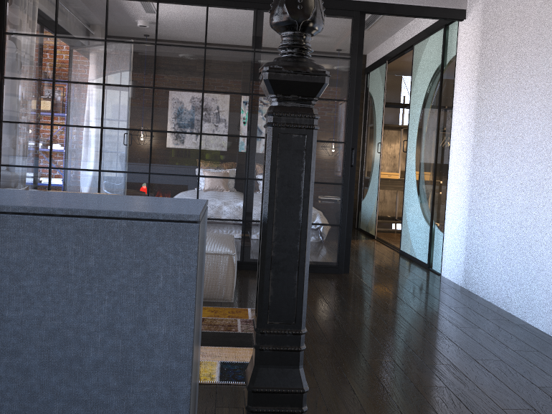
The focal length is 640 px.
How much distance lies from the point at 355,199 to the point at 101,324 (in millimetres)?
8566

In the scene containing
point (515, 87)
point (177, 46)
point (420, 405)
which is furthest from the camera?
point (177, 46)

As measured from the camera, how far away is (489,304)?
482 centimetres

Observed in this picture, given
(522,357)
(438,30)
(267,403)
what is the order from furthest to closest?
(438,30)
(522,357)
(267,403)

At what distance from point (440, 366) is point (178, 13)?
377 centimetres

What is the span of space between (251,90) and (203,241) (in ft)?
12.6

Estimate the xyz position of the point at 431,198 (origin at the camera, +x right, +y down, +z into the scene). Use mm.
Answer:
(1558, -83, 6326)

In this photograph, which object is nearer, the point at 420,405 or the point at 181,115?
the point at 420,405

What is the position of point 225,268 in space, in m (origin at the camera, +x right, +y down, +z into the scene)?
(-0.35, 0.42, 4.37)

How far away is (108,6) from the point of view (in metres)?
5.46

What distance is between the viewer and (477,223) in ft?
17.0

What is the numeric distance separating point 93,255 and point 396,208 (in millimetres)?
8775

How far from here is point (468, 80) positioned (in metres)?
5.54

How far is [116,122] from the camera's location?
554 centimetres

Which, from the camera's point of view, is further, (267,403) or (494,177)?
(494,177)

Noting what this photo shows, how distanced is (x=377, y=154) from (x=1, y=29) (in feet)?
16.7

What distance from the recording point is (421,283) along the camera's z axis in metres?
5.53

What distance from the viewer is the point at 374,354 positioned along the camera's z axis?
3378 mm

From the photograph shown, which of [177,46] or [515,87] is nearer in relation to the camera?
[515,87]

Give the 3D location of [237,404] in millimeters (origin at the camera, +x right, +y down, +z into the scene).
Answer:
(-155, 798, 2595)

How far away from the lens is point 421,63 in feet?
22.7

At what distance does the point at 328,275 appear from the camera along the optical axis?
567 centimetres

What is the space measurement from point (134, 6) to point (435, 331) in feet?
12.1
